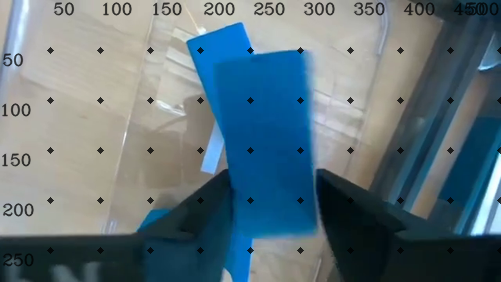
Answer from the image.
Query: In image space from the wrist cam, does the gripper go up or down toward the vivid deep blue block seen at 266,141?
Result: up
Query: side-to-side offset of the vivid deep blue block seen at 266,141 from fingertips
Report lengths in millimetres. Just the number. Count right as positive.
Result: -5
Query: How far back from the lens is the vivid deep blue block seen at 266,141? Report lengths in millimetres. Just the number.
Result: 88
